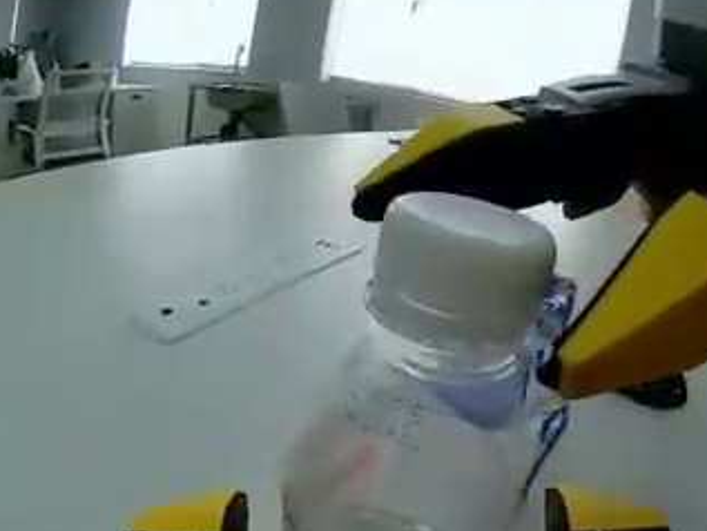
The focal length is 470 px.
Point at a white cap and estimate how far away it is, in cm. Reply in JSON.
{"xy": [460, 264], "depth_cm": 7.1}
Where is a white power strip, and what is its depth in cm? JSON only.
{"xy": [197, 304], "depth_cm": 36.6}
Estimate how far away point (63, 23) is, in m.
3.74
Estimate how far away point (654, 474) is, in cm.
26.8
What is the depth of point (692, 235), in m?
0.07
